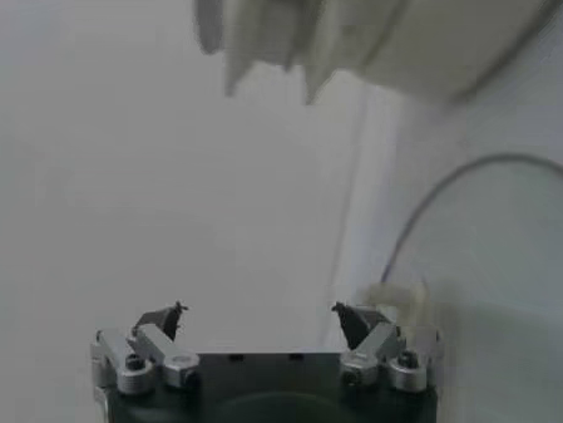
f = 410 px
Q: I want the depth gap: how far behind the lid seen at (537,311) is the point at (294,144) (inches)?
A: approximately 16.7in
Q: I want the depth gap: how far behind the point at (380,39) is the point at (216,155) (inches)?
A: approximately 13.2in
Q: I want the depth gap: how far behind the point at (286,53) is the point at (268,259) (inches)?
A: approximately 12.3in
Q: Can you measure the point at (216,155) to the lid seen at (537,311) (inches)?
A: approximately 19.2in
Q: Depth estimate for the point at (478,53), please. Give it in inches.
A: approximately 12.0in
